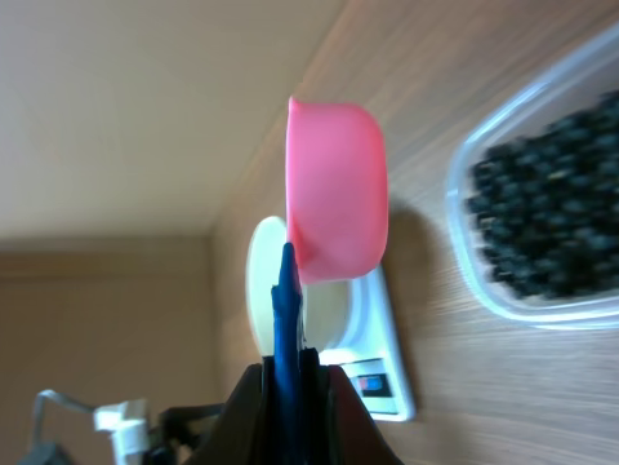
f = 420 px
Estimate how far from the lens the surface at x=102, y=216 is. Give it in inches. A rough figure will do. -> 39
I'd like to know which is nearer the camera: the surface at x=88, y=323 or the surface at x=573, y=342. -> surface at x=573, y=342
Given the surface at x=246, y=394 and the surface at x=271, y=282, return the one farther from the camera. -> surface at x=271, y=282
